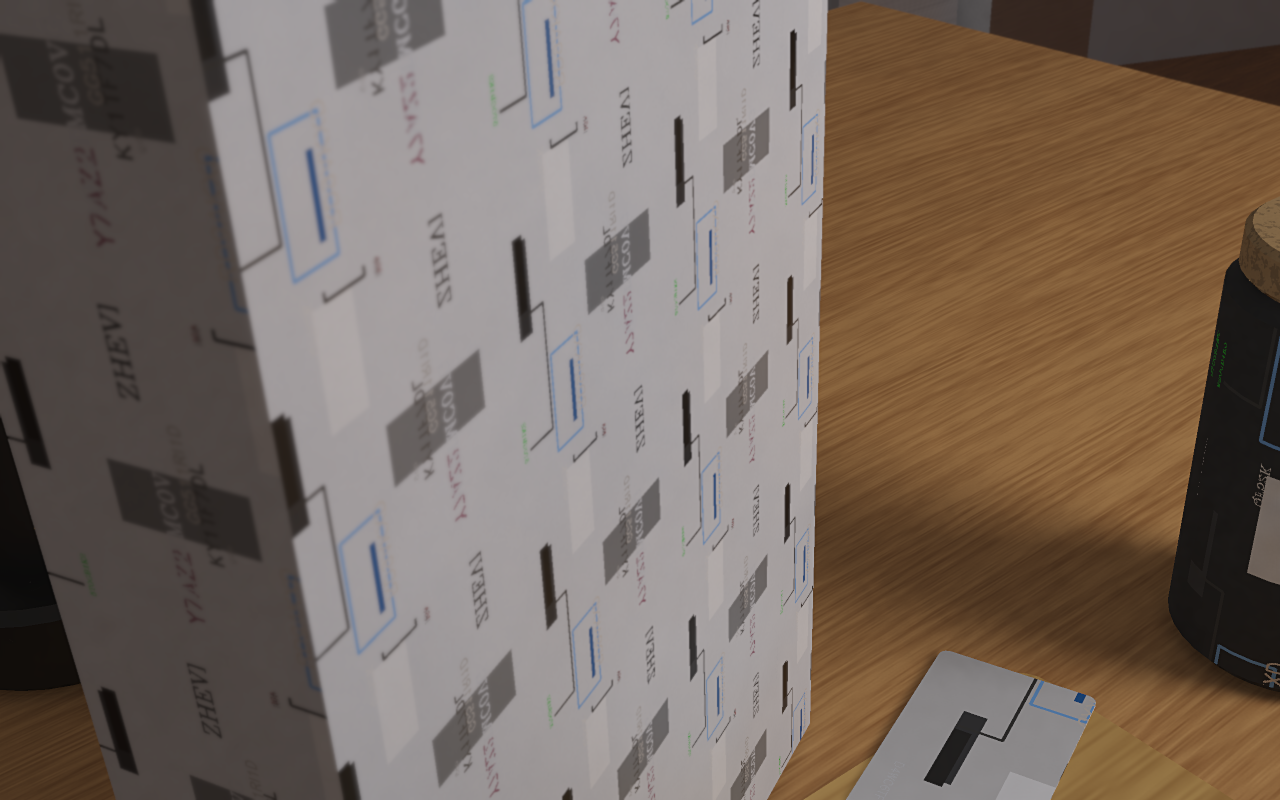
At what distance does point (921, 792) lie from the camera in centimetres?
45.3

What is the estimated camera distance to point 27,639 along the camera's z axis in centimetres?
49.7

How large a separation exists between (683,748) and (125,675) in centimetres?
16.7

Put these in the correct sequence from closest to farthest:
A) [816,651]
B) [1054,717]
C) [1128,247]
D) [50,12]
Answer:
[50,12] → [1054,717] → [816,651] → [1128,247]

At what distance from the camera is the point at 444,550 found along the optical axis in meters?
0.246

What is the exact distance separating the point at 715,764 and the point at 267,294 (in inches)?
9.69

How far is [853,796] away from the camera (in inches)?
17.81

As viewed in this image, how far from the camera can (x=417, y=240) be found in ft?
0.726

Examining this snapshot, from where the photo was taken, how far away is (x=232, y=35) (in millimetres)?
177

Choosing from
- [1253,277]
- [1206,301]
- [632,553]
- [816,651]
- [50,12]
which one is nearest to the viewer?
[50,12]

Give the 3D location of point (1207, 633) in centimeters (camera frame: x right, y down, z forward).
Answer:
(18.9, 7.8, 49.1)

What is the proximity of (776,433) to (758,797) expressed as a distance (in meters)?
0.122

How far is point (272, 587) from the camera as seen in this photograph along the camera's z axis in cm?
21.5

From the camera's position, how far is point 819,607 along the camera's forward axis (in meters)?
0.536

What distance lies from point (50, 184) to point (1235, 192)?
2.567ft

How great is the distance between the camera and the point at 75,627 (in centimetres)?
24.5

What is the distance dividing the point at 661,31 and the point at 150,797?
0.169 meters

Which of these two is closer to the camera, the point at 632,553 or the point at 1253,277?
the point at 632,553

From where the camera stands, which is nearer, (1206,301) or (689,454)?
(689,454)

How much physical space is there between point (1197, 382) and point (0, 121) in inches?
22.76

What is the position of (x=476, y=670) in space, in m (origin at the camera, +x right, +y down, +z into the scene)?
(-0.029, 0.049, 0.265)

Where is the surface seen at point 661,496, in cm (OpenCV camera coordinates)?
(0.5, 2.1, 32.8)
